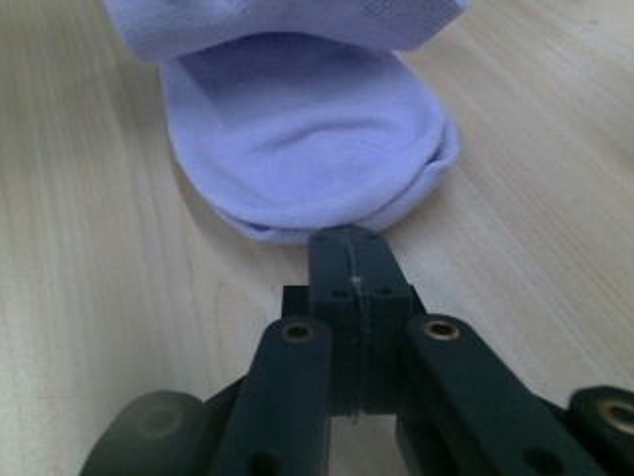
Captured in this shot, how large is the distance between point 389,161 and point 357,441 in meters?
0.067

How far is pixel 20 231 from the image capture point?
0.131 metres

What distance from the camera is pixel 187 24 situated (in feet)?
0.377

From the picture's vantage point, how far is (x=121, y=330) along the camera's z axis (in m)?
0.113

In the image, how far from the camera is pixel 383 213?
9.7 cm

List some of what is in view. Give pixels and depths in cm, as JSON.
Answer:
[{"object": "sock", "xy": [312, 139], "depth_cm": 12.8}]

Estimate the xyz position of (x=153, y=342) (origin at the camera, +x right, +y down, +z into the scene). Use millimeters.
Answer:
(-43, 27, 110)

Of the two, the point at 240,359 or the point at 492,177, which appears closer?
the point at 240,359

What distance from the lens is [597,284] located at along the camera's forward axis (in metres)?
0.111

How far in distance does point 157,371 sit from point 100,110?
10.4 centimetres

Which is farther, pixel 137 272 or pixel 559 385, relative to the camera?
pixel 137 272

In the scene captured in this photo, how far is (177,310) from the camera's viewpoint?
0.115 metres

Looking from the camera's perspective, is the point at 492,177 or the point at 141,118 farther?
the point at 141,118

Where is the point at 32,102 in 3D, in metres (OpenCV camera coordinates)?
(-0.110, -0.053, 0.162)

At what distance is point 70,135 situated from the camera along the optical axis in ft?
0.496

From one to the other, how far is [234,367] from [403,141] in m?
0.074

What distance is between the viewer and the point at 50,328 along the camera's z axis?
114 millimetres

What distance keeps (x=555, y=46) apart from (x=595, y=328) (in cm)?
10.8
